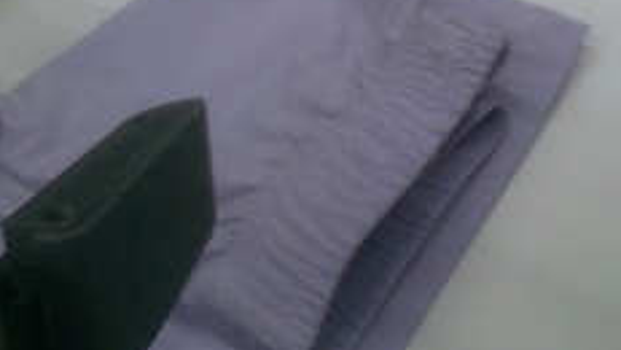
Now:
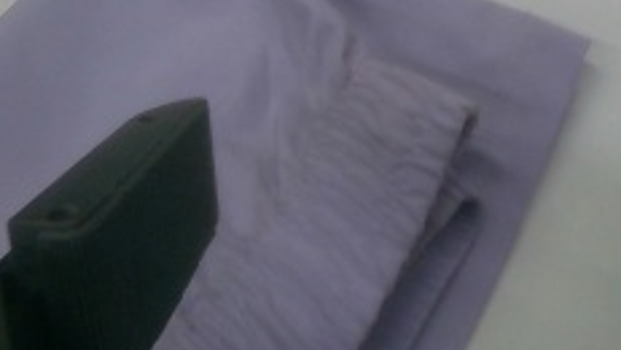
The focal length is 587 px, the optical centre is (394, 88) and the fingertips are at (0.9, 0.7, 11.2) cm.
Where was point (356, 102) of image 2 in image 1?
[424, 35]
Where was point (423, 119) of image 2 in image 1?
[473, 43]
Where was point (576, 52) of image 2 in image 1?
[580, 33]
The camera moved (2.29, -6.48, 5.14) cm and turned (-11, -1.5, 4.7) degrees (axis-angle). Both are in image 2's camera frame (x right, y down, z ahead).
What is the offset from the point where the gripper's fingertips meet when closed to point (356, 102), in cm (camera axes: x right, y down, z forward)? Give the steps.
Match in image 1: (424, 35)
Lens distortion: small
Corrected for the turn = (424, 35) rotated by (11, 1.5, -4.7) degrees = (431, -85)
Disparity in y = -85 − 102 = -187 px
Pixels from centre = -85 − 88 = -173 px
Depth = (focal length × move down − pixels from centre × move ahead) / disparity = (587 × (-6.48) − (-173) × 5.14) / (-187) = (-3803.76 − (-889.22)) / (-187) = -2914.54 / (-187) = 15.6 cm
Right of the camera = (x − centre x) × depth / focal length = (356 − 394) × 15.6 / 587 = -1.0 cm
Down from the camera = (y − centre y) × depth / focal length = (102 − 88) × 15.6 / 587 = 0.4 cm
From the fingertips = (right, down, depth) − fingertips = (-1.0, 0.4, 15.6) − (0.9, 0.7, 11.2) = (-1.9, -0.3, 4.4) cm
Would closing now pinch that exact spot? no
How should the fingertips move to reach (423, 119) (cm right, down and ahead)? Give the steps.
Match in image 1: (473, 43)
Lens distortion: small
Corrected for the turn = (473, 43) rotated by (11, 1.5, -4.7) degrees = (483, -81)
Disparity in y = -81 − 119 = -200 px
Pixels from centre = -81 − 88 = -169 px
Depth = (focal length × move down − pixels from centre × move ahead) / disparity = (587 × (-6.48) − (-169) × 5.14) / (-200) = (-3803.76 − (-868.66)) / (-200) = -2935.1 / (-200) = 14.7 cm
Right of the camera = (x − centre x) × depth / focal length = (423 − 394) × 14.7 / 587 = 0.7 cm
Down from the camera = (y − centre y) × depth / focal length = (119 − 88) × 14.7 / 587 = 0.8 cm
From the fingertips = (right, down, depth) − fingertips = (0.7, 0.8, 14.7) − (0.9, 0.7, 11.2) = (-0.2, 0.1, 3.5) cm
Would closing now pinch that exact spot? no
